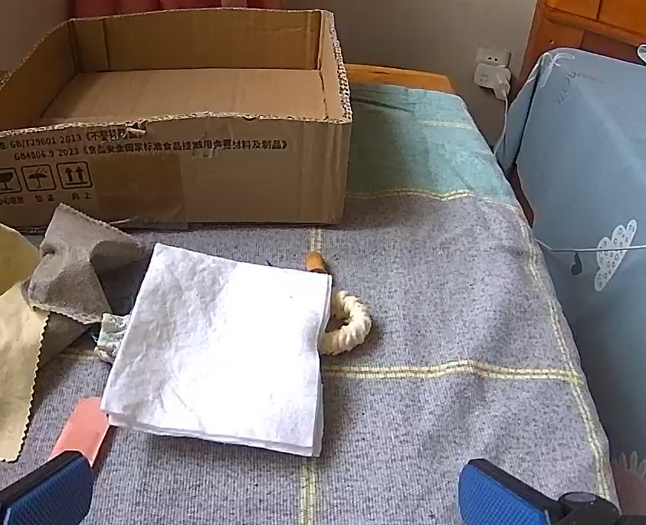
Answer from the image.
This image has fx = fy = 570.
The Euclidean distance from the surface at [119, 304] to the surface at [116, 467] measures 9.6 centimeters.
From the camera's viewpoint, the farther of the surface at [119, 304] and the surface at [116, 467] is the surface at [119, 304].
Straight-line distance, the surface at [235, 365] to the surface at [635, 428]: 62.0 centimeters.
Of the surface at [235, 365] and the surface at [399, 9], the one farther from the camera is the surface at [399, 9].
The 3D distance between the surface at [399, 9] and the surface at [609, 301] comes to 85.2 centimeters.
